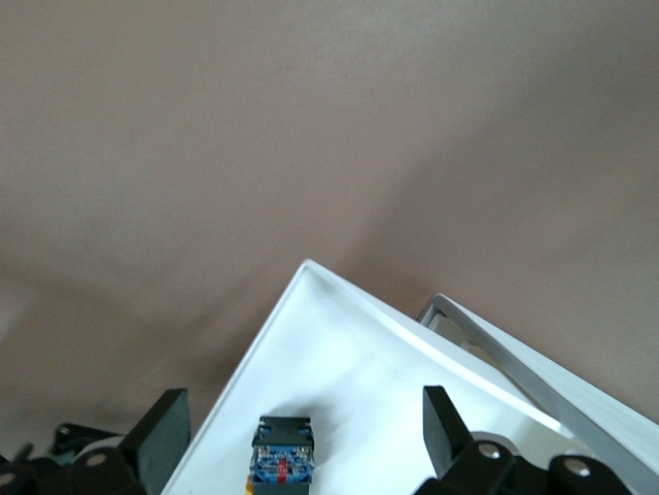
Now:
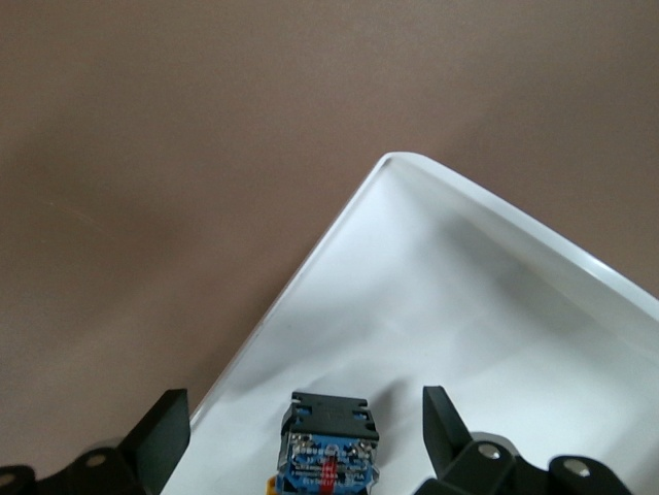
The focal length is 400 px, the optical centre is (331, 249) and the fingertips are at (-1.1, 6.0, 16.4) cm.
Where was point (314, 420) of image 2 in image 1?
[271, 436]
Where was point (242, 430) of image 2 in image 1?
[228, 443]
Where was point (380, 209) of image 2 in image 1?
[305, 297]
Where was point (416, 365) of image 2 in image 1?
[339, 395]
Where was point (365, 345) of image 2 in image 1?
[304, 383]
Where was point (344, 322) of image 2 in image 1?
[289, 368]
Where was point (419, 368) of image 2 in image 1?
[342, 397]
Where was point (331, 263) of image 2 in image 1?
[276, 334]
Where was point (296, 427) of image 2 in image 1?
[259, 441]
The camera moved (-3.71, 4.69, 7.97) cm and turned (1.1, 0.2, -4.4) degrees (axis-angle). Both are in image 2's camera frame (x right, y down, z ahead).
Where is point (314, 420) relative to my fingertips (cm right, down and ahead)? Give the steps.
In image 1: (271, 436)
Lens distortion: small
With the camera's turn undone = (271, 436) rotated by (-1.1, -0.2, 4.4) degrees = (254, 440)
Shift in x = 254 − 314 = -60 px
Pixels from centre = 254 − 331 = -77 px
Depth = (focal length × move right − pixels from centre × move ahead) / shift = (400 × (-3.71) − (-77) × 7.97) / (-60) = (-1484 − (-613.69)) / (-60) = -870.31 / (-60) = 14.5 cm
Right of the camera = (x − centre x) × depth / focal length = (314 − 331) × 14.5 / 400 = -0.6 cm
Down from the camera = (y − centre y) × depth / focal length = (420 − 249) × 14.5 / 400 = 6.2 cm
Offset = (right, down, depth) − fingertips = (-0.6, 6.2, 14.5) − (-1.1, 6.0, 16.4) = (0.5, 0.2, -1.9) cm
Between the fingers? yes
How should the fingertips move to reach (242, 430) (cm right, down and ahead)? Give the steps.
In image 1: (228, 443)
Lens distortion: small
With the camera's turn undone = (228, 443) rotated by (-1.1, -0.2, 4.4) degrees = (211, 444)
Shift in x = 211 − 242 = -31 px
Pixels from centre = 211 − 331 = -120 px
Depth = (focal length × move right − pixels from centre × move ahead) / shift = (400 × (-3.71) − (-120) × 7.97) / (-31) = (-1484 − (-956.4)) / (-31) = -527.6 / (-31) = 17.0 cm
Right of the camera = (x − centre x) × depth / focal length = (242 − 331) × 17.0 / 400 = -3.8 cm
Down from the camera = (y − centre y) × depth / focal length = (430 − 249) × 17.0 / 400 = 7.7 cm
Offset = (right, down, depth) − fingertips = (-3.8, 7.7, 17.0) − (-1.1, 6.0, 16.4) = (-2.7, 1.7, 0.6) cm
Between the fingers? maybe
